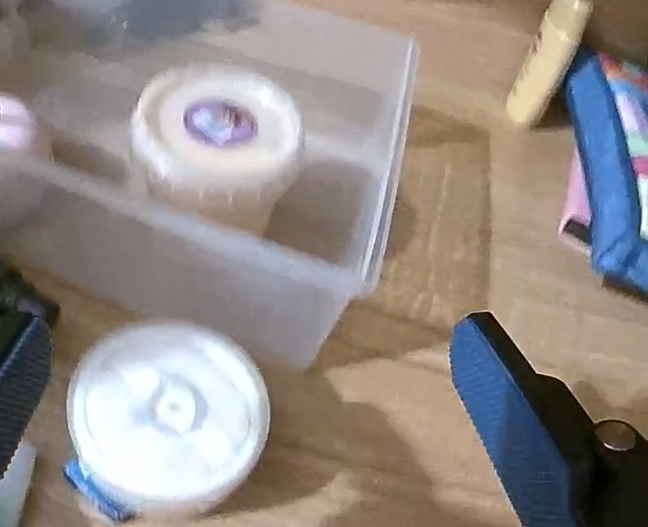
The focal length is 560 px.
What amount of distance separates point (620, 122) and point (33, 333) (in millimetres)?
307

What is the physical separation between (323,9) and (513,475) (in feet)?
1.214

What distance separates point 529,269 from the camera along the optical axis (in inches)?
11.41

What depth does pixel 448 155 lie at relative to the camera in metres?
0.333

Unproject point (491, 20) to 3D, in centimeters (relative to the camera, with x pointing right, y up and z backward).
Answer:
(12.5, 16.9, -36.3)

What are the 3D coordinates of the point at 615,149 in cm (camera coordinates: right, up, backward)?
(16.1, 5.5, -27.3)

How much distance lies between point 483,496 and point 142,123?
20.1 cm

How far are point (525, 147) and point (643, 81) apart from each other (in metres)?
0.097

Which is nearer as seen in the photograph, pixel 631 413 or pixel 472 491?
pixel 472 491

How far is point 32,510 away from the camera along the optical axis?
0.166 meters

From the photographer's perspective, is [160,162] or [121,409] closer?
[121,409]

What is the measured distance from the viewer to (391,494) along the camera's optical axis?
8.03 inches

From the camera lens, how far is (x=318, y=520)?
0.192 meters

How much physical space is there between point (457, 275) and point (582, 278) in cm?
8.2

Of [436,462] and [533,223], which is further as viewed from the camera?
[533,223]

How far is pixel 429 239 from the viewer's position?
0.288m

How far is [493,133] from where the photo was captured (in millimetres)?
358

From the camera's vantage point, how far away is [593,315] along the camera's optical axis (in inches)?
11.04

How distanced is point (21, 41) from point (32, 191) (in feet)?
0.648

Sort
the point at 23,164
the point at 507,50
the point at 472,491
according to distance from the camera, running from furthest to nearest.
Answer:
the point at 507,50
the point at 472,491
the point at 23,164

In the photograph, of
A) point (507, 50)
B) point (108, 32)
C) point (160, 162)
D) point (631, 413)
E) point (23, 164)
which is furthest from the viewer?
point (507, 50)

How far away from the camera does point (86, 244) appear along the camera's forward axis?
0.626 ft

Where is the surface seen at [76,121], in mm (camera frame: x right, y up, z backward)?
(-137, 76, -281)
